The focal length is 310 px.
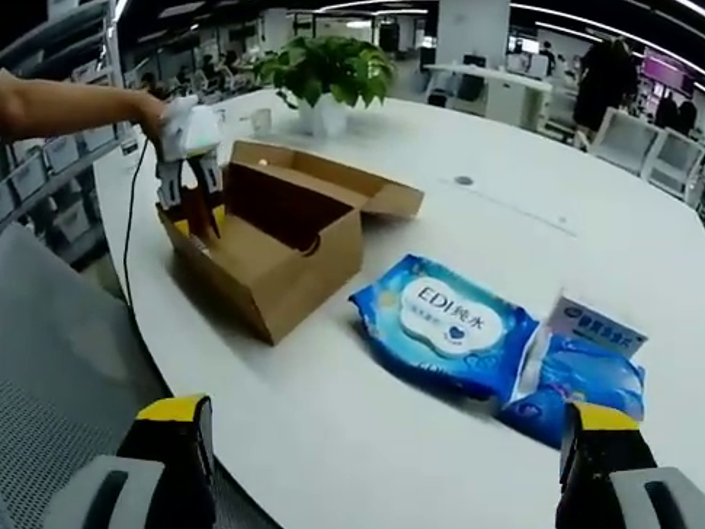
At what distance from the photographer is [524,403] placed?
0.691ft

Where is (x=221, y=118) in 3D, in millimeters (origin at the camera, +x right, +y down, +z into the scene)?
(-566, -606, 1111)

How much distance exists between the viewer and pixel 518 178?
58.7 cm

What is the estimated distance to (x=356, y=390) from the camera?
27.0 centimetres

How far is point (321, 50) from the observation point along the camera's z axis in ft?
2.033

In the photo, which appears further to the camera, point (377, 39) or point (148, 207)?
point (377, 39)

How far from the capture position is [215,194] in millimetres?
401

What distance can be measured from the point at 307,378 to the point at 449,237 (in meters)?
0.284

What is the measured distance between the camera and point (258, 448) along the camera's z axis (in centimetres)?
22.9

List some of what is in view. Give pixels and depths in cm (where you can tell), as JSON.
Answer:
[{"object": "white table", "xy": [489, 228], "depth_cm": 44.7}, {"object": "grey mesh chair", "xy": [31, 381]}, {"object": "potted plant", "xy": [326, 73], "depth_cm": 65.9}]

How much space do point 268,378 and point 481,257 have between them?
0.311 meters

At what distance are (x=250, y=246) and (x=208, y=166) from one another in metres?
0.133

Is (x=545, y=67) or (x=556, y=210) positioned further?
(x=545, y=67)

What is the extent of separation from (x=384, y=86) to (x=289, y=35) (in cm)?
634.4

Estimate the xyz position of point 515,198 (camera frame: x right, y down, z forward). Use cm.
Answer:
(31.0, -12.8, 52.2)

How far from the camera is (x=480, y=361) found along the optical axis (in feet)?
0.808

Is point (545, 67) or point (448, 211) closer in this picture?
point (448, 211)

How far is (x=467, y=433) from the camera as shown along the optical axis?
227mm
